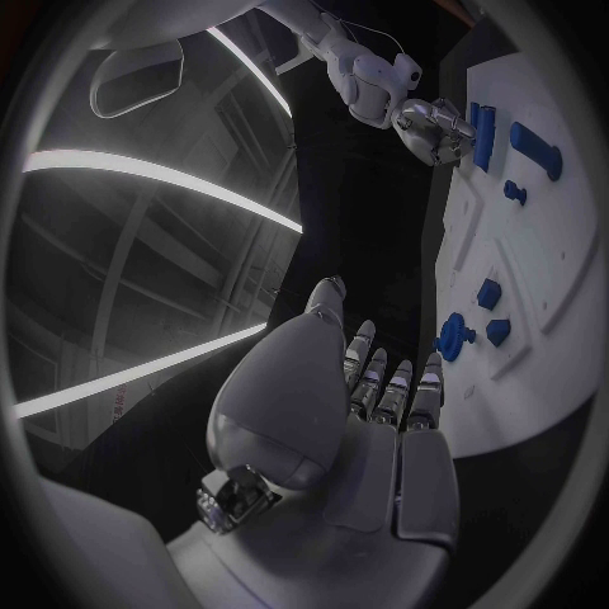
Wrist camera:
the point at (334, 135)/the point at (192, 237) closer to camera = The point at (334, 135).
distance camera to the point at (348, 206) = 1.39 meters.
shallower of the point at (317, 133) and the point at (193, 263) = The point at (317, 133).
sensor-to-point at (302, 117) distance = 1.08 meters.
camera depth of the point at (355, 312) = 1.35 meters.
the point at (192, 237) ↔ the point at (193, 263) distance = 0.27 meters.
